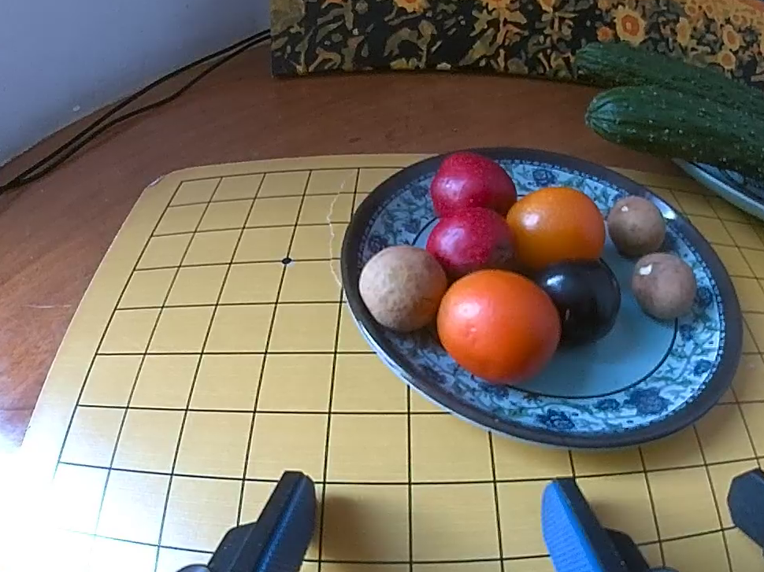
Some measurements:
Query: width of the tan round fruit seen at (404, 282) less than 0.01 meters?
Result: No.
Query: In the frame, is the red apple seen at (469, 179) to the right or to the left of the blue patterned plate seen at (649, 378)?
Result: Left.
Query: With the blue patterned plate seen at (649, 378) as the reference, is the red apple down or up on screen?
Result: Up.
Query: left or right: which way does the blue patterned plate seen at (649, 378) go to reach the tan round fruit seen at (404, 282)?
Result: Left.
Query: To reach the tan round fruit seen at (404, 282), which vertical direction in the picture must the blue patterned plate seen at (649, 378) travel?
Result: Up.
